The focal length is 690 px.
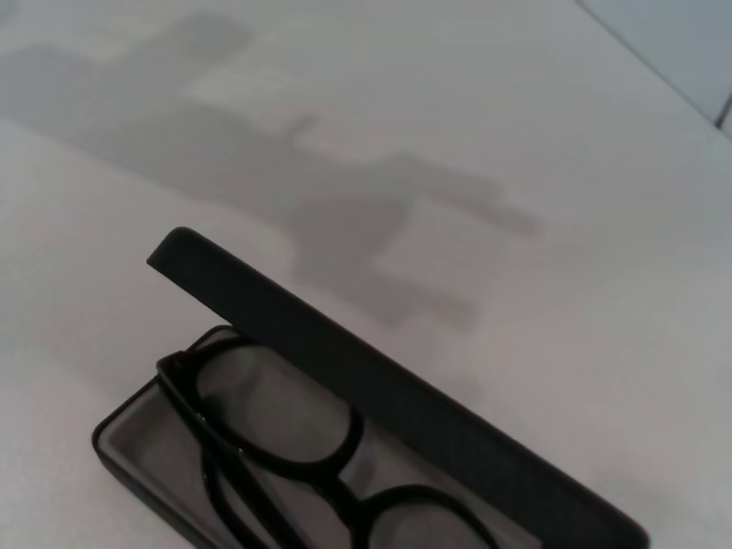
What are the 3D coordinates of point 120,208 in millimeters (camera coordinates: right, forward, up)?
(-120, 330, 32)

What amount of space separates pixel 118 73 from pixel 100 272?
142 mm

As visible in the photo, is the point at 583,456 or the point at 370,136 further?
the point at 370,136

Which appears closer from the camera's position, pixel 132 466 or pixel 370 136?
pixel 132 466

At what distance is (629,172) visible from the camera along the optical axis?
0.382 metres

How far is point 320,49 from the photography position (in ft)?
1.375

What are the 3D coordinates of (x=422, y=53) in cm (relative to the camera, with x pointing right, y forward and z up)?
(3.0, 42.7, 13.7)

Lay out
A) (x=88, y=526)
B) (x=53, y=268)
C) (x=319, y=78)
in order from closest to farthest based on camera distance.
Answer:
(x=88, y=526)
(x=53, y=268)
(x=319, y=78)

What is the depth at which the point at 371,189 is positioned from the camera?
352 millimetres

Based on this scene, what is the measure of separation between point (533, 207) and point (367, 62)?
0.140 meters

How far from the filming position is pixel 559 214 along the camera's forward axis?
356 millimetres

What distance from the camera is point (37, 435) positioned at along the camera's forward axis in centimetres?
26.0

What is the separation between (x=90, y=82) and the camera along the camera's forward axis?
38.4 centimetres

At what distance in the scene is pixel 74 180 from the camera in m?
0.339

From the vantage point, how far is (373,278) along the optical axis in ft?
1.043

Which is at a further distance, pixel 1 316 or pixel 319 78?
pixel 319 78

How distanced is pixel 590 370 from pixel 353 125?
18.0 cm

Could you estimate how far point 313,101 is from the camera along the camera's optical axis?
0.389 m

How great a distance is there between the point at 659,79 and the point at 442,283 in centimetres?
22.8

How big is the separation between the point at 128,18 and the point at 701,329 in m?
0.364

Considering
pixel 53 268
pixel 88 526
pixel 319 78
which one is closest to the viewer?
pixel 88 526

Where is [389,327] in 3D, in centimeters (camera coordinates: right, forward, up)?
(0.7, 30.2, -2.3)

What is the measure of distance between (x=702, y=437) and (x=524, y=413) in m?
0.073
